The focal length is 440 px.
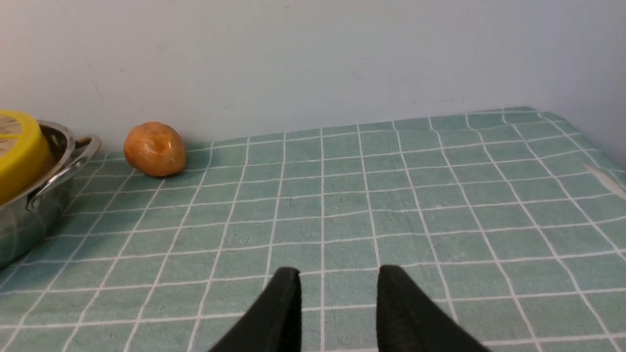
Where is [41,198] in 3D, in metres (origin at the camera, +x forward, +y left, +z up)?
(0.379, 0.239, -0.012)

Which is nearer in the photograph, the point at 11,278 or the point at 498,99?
the point at 11,278

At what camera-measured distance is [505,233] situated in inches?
14.26

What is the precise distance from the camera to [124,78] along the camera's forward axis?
1.662 feet

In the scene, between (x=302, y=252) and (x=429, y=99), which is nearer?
(x=302, y=252)

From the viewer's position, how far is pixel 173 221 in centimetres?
42.2

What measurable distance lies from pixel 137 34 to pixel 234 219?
0.235 meters

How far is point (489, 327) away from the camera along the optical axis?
0.938ft

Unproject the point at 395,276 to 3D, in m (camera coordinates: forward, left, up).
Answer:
(0.106, -0.017, -0.022)

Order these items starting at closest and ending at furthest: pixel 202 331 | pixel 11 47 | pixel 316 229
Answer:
pixel 202 331 < pixel 316 229 < pixel 11 47

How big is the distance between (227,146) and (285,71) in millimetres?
116

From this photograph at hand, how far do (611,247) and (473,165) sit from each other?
5.85 inches

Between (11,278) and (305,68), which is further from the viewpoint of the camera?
(305,68)

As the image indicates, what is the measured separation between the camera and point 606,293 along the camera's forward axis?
30.2 centimetres

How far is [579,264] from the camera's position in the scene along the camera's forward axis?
0.327 m

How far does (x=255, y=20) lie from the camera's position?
473 millimetres

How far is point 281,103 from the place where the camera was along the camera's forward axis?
52.9cm

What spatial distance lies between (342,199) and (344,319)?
0.474 feet

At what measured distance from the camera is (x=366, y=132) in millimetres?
532

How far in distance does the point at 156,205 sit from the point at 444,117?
1.141 ft

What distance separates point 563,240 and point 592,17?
0.281m

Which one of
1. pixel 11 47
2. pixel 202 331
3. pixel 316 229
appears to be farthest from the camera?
pixel 11 47

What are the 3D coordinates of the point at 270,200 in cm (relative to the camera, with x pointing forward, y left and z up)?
(43.5, 5.1, -1.6)
